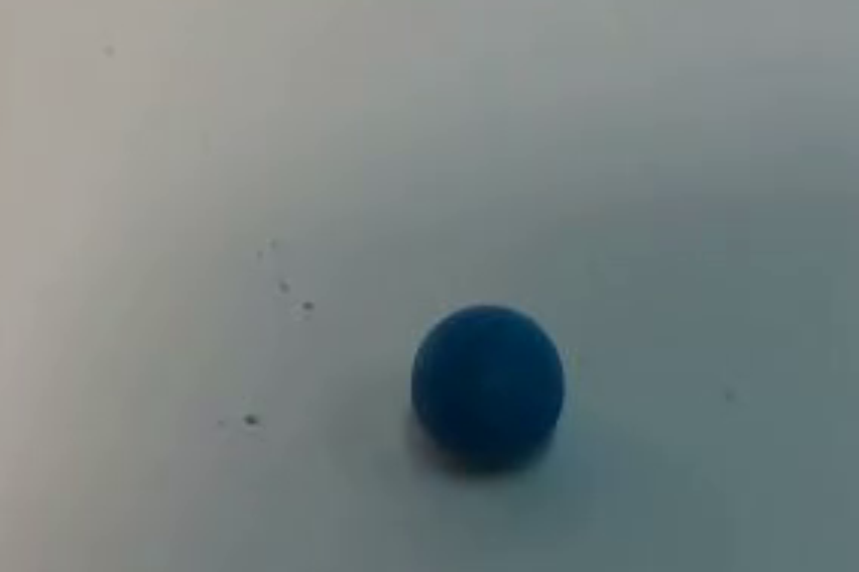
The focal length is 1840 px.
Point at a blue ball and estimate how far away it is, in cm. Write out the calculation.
Position in the image: (491, 382)
Opposite edges: (488, 307), (488, 470)
Size in pixels = 470 - 307 = 163 px
Actual size ≈ 4.3 cm
Distance = focal length * actual size / size in pixels = 1840 * 4.3 / 163 = 48.5 cm
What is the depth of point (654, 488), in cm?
48.2
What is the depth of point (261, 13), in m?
0.63
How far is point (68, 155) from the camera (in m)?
0.59
